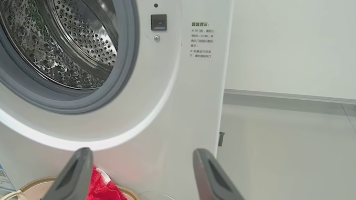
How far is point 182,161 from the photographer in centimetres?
42.8

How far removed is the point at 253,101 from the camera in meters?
1.06

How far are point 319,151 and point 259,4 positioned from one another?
0.46m

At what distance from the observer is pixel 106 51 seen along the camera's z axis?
0.71 metres

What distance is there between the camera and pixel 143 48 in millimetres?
361

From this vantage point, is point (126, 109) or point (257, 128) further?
point (257, 128)

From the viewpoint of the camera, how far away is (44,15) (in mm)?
665

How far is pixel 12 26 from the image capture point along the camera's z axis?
1.813ft

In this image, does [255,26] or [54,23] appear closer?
[54,23]

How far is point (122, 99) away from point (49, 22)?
42.9 centimetres

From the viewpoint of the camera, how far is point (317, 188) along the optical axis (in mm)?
685

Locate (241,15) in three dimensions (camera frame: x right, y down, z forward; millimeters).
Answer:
(187, -256, 874)

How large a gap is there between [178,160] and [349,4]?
0.71 m

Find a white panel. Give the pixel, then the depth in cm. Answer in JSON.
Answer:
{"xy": [321, 11], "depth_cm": 84.3}

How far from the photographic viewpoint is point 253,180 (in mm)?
697

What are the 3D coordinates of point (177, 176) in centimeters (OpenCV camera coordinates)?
(-0.2, 13.2, 44.6)

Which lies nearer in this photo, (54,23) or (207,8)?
(207,8)

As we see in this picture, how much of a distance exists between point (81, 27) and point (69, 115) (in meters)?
0.34
